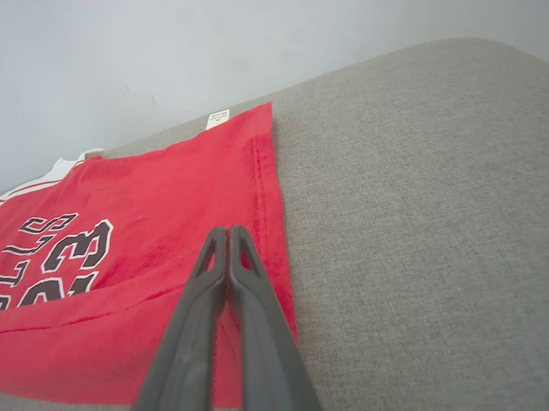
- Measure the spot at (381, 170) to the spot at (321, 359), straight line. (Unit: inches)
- Estimated: 5.4 inches.
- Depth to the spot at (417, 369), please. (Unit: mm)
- I'd estimate 125 millimeters.
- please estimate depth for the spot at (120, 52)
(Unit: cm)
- Roughly 46.1 centimeters.
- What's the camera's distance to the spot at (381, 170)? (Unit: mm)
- Maybe 212 millimeters.
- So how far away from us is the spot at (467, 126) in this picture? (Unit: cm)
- It's roughly 22.8 centimeters from the lens.
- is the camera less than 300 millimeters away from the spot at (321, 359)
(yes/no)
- Yes
